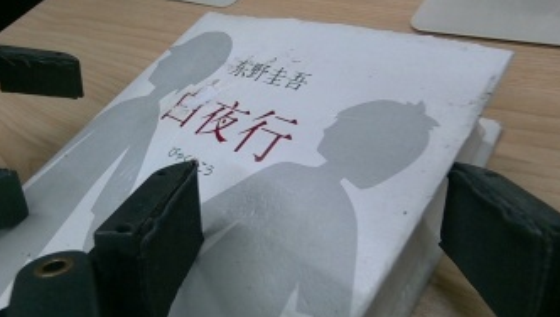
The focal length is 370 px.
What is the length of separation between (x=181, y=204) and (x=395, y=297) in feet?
0.238

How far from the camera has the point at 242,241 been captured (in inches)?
3.34

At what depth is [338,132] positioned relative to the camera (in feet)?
0.309

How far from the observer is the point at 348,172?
0.279 feet

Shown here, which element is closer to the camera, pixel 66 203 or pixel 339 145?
pixel 339 145

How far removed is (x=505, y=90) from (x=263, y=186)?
0.382ft

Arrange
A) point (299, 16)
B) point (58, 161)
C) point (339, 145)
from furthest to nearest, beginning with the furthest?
1. point (299, 16)
2. point (58, 161)
3. point (339, 145)

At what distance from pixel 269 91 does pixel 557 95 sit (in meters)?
0.111

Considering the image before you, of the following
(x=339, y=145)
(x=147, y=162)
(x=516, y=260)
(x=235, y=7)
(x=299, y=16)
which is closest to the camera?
(x=516, y=260)

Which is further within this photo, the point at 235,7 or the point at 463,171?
the point at 235,7

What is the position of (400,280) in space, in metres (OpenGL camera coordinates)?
(0.037, -0.038, -0.111)

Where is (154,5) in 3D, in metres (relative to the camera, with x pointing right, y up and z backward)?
(-0.110, 0.134, -0.324)

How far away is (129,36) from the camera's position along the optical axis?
0.995 feet

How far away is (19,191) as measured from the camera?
0.118m

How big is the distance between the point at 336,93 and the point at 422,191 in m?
0.046

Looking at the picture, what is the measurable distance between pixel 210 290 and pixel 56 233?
0.192ft

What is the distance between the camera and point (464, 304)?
0.107 metres

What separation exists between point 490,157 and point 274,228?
0.304ft

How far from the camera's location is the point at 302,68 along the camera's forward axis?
0.123 meters

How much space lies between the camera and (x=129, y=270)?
0.062 m

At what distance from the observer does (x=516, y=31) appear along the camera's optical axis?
162mm

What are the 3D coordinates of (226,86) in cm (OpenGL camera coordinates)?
(-2.0, 2.8, -14.2)

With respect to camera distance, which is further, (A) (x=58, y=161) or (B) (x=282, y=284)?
(A) (x=58, y=161)
